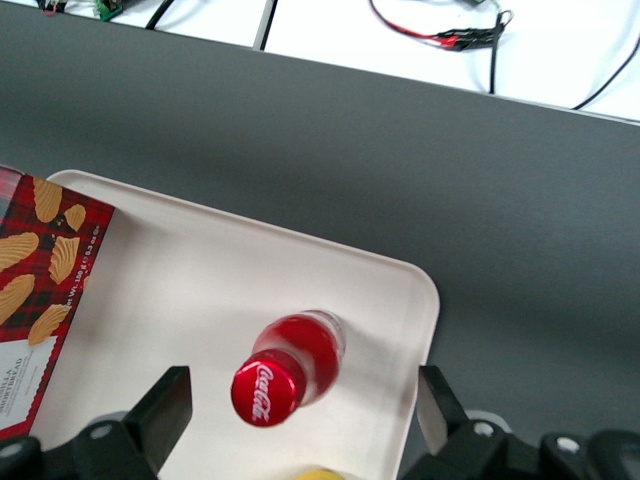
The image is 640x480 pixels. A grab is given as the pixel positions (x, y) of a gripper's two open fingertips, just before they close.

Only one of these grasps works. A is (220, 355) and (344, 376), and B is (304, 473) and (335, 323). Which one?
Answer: A

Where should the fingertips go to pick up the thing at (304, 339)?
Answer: [[286, 309], [286, 447]]

